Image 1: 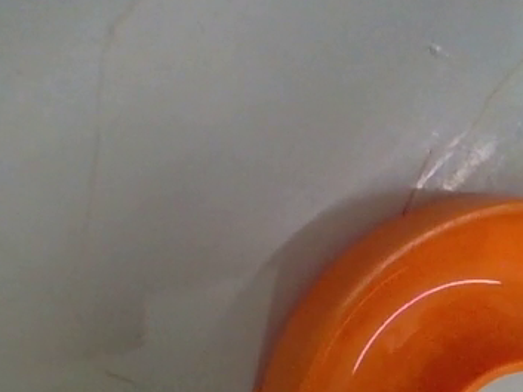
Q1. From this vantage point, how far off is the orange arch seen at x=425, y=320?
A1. 11.0 cm

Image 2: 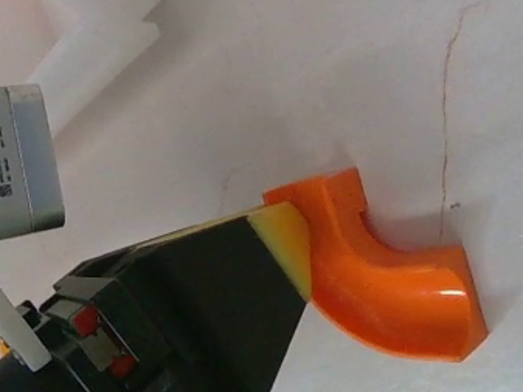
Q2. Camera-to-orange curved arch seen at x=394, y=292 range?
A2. 20.8 cm

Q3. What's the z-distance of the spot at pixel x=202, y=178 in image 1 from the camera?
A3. 10.9 cm

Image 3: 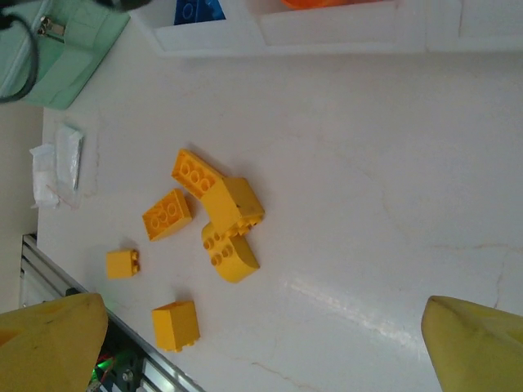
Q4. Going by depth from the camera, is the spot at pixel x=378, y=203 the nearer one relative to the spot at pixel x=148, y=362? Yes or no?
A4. Yes

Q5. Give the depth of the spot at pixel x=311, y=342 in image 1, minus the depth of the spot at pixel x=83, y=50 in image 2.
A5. -15.1 cm

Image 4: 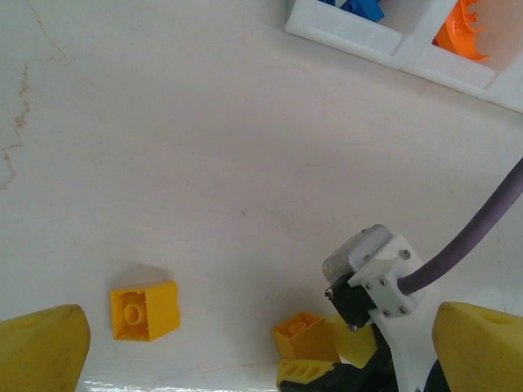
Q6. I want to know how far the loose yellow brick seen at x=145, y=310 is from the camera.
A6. 21.6 cm

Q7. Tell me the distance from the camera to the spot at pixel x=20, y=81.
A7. 22.5 cm

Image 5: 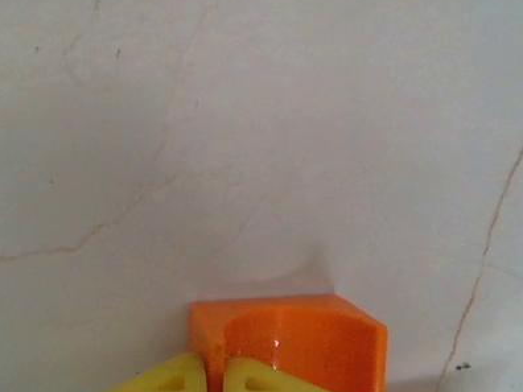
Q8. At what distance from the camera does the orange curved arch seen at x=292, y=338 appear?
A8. 10.5 cm

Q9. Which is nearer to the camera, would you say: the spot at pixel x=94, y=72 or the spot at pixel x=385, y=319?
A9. The spot at pixel x=94, y=72

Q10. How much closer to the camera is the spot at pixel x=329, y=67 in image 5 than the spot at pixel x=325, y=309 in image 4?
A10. 18.4 cm

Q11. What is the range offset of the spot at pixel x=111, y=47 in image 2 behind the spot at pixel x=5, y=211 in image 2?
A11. 8.8 cm

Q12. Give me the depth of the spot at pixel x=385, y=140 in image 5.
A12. 11.0 cm

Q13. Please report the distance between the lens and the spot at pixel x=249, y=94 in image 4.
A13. 28.8 cm

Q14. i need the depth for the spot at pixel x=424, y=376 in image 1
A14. 10.8 cm

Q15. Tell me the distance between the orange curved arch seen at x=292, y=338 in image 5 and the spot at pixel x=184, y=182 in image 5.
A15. 3.8 cm

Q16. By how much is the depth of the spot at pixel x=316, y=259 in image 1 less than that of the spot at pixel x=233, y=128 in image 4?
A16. 16.4 cm

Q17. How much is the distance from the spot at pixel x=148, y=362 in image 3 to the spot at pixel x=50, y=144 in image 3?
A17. 37.8 cm

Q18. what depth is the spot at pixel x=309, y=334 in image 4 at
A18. 24.4 cm

